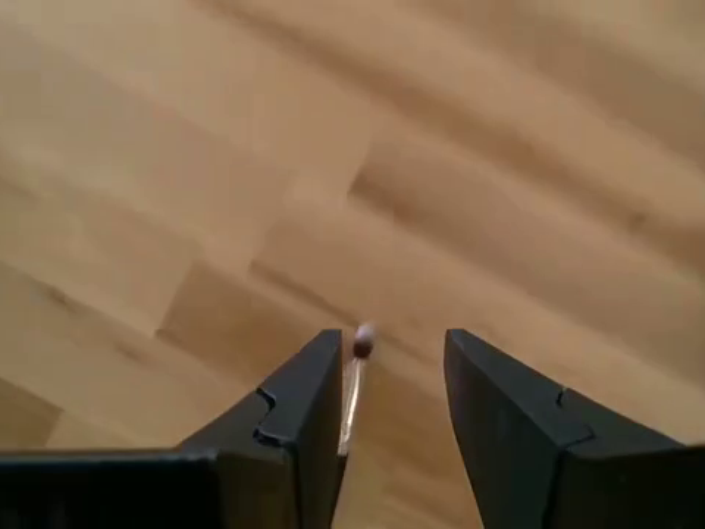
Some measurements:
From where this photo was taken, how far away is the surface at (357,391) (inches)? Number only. 8.0
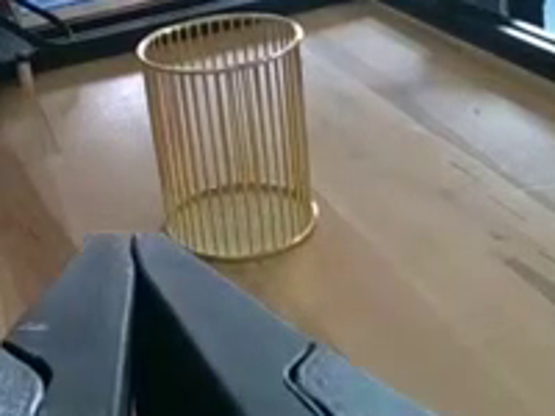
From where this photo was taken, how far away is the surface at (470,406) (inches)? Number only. 14.2
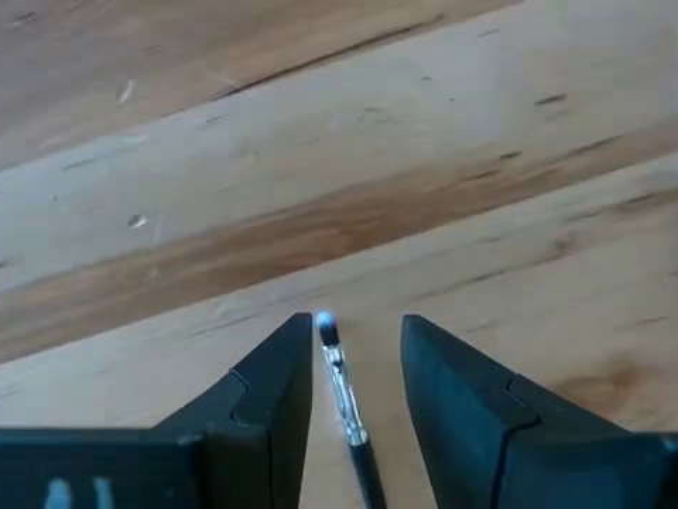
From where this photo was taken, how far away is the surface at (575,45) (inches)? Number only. 4.0
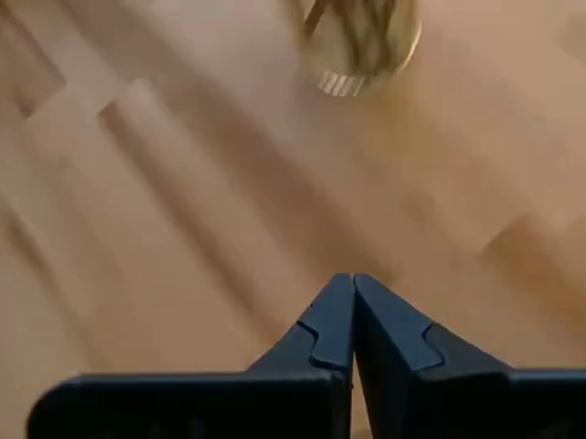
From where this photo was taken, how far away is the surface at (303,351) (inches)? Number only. 2.5
